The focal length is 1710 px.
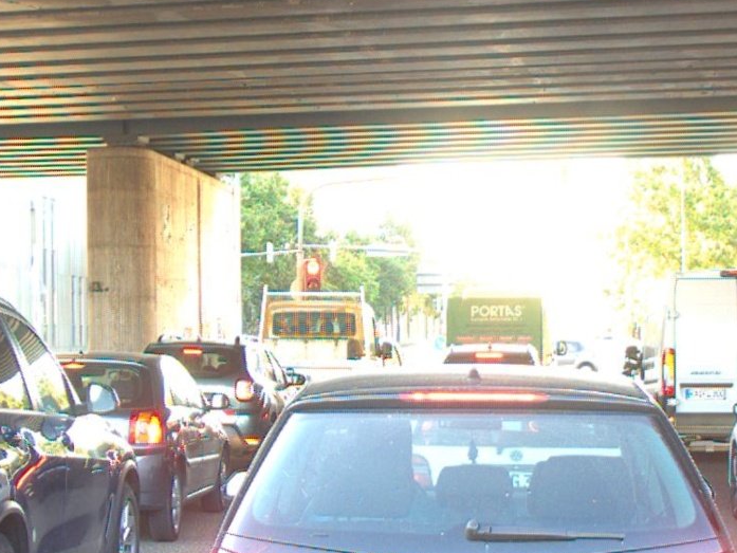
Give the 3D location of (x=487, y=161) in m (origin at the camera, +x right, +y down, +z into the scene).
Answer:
(2.55, -2.34, 36.52)

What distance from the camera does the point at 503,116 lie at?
2954 centimetres

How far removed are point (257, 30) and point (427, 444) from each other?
53.6 feet

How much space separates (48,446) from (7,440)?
704 mm

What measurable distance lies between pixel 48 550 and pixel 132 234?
22.7m

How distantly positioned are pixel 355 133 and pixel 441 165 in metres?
6.11

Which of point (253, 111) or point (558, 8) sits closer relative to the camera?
point (558, 8)

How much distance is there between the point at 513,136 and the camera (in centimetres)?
3240

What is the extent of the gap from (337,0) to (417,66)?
4450mm

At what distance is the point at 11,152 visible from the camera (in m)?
33.9

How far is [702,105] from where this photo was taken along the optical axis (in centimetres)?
2868

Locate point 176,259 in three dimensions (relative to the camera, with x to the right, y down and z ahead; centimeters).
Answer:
(-362, -30, 3232)

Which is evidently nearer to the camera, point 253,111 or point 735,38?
point 735,38

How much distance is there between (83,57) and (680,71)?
829cm

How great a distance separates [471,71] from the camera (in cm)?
2373

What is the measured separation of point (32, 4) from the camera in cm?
1864

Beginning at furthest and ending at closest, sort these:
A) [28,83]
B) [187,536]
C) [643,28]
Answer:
[28,83] → [643,28] → [187,536]

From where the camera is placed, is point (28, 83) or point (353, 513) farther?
point (28, 83)

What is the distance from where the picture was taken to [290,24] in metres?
20.1

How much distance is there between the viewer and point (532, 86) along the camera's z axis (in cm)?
2557

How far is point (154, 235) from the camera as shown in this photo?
30.8 metres

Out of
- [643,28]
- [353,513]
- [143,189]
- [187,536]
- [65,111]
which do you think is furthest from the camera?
[143,189]

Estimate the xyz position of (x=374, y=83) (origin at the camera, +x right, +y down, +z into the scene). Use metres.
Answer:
(0.10, -2.69, 25.11)
